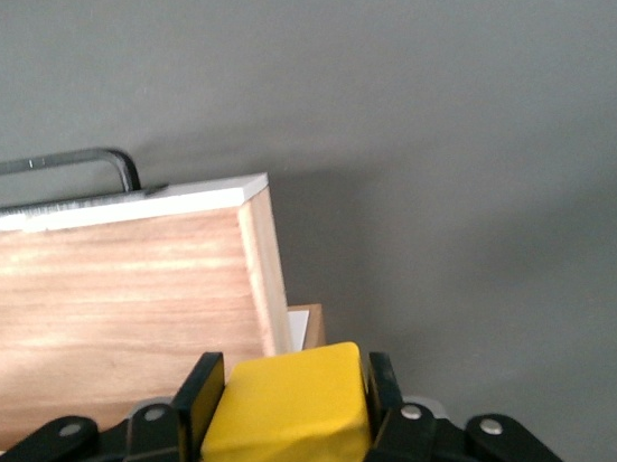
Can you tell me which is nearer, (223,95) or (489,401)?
(223,95)

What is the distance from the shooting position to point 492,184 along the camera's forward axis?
0.423 meters

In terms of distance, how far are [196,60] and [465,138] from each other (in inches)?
10.46

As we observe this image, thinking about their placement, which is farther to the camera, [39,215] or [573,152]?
[573,152]

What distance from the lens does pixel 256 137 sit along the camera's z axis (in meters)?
0.424

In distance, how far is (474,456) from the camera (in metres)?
0.103

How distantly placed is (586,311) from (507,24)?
304mm

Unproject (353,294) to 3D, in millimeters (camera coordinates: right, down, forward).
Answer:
(48, 68, 465)

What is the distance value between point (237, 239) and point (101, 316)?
13.3 centimetres

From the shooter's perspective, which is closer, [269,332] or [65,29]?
[269,332]

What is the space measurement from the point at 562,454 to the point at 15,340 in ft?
1.933

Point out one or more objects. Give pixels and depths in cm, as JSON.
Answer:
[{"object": "drawer", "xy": [109, 316], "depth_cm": 35.1}, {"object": "block", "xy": [283, 422], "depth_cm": 12.9}]

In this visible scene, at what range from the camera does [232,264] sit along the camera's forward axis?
33.1 centimetres

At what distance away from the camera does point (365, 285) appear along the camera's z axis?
461 millimetres

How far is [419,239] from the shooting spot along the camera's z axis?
44.3 centimetres

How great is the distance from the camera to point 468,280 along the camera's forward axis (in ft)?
1.484

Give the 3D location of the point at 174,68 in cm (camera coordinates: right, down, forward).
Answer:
(-12.8, -15.4, 41.1)

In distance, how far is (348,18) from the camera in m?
0.389
